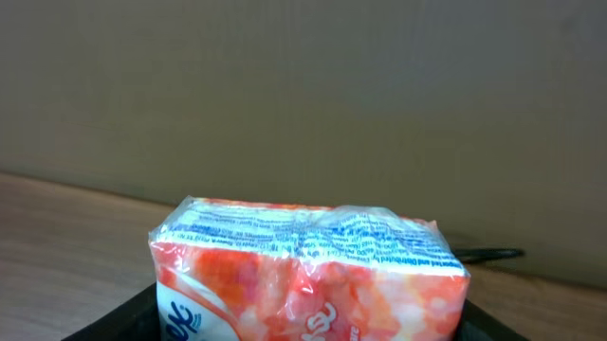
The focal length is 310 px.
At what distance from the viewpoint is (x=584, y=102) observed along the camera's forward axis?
0.592ft

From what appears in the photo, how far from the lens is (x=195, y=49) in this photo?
0.765 ft

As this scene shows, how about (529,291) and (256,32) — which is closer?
(256,32)

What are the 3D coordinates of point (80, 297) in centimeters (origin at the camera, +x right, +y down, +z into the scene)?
(-20.1, 11.7, 27.8)

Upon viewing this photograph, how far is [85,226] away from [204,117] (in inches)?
7.96

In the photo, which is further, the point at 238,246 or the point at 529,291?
the point at 529,291

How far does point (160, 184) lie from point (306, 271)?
340mm

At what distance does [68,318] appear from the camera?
26.4cm

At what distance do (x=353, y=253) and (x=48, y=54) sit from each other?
34.4 cm

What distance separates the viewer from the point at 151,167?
34.5cm

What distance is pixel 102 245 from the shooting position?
32.1 centimetres

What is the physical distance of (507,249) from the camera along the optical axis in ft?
0.823

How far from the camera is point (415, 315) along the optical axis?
6.4 cm

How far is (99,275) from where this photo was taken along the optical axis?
29.4cm

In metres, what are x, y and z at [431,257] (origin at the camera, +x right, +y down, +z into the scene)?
(0.028, 0.019, 0.066)

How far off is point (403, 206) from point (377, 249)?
0.720ft

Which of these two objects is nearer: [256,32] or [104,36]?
[256,32]

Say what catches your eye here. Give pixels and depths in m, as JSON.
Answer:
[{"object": "packet", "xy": [308, 265], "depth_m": 0.064}]
